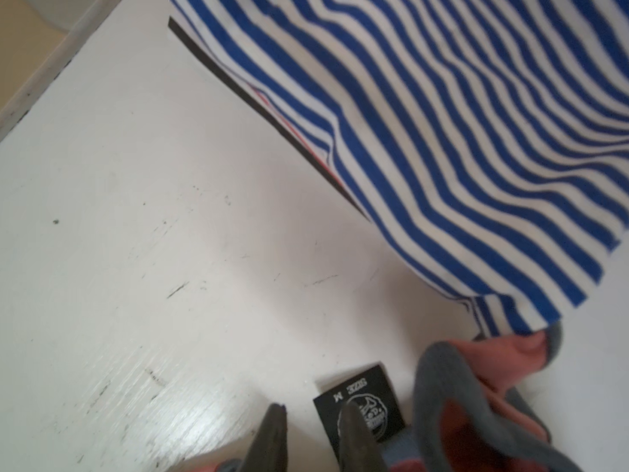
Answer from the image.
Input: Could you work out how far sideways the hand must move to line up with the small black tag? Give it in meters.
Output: 0.027 metres to the right
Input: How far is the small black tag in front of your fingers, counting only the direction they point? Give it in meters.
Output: 0.042 metres
